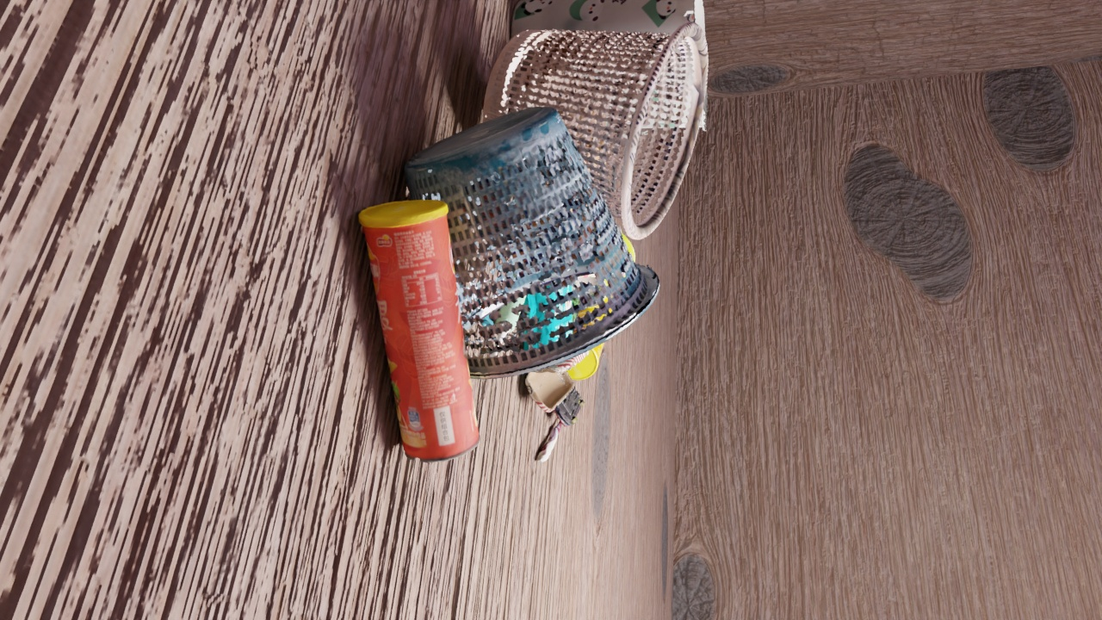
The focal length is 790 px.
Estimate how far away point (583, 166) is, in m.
1.008
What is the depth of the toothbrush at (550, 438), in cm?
119.7
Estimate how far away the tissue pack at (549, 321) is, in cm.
110.7
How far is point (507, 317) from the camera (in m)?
0.971
